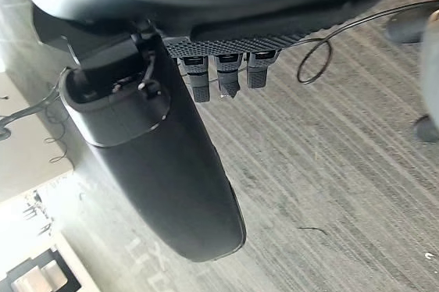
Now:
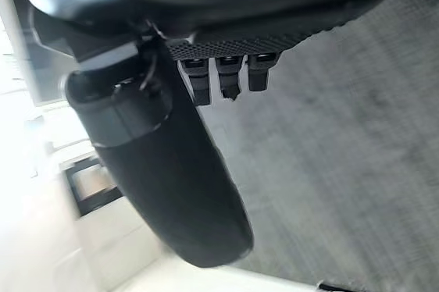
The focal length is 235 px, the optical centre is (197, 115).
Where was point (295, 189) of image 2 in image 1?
hidden
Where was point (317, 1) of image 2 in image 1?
on the gripper
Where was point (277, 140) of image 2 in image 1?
hidden
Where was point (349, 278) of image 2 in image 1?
out of view
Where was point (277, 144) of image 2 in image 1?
hidden
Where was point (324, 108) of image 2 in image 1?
[232, 175]
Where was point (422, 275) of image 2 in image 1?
out of view
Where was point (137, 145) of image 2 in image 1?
on the gripper
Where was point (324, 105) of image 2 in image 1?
[231, 173]
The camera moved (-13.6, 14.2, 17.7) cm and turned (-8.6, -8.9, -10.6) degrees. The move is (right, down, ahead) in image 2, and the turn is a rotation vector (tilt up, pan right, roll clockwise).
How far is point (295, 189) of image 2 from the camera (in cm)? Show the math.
Same point in image 1: hidden, so can't triangulate
Depth by eye: about 82.0 cm
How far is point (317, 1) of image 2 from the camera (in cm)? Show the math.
Same point in image 1: it moves with the camera, so can't triangulate
Depth by eye: about 5.4 cm
